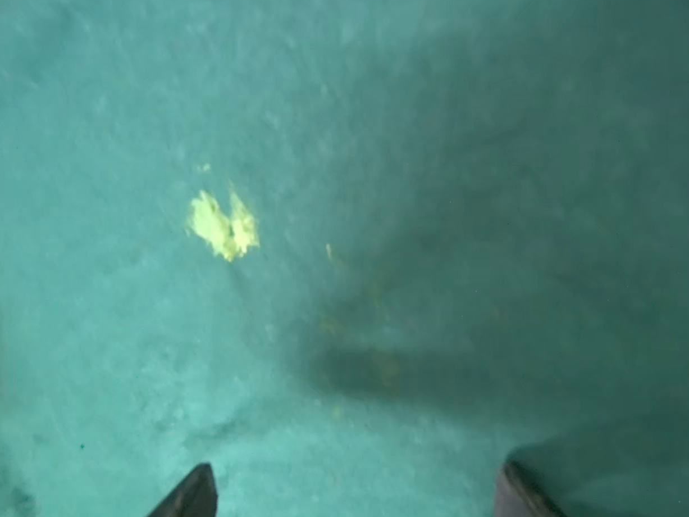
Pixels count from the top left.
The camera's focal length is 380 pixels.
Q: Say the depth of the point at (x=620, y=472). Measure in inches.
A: 3.1
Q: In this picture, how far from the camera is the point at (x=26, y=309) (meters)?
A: 0.192
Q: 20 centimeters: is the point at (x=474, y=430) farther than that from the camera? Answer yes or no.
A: No.
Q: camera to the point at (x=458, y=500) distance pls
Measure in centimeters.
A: 9.9
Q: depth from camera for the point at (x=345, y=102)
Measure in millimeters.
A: 93
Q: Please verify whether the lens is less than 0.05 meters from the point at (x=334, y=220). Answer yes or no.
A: No.
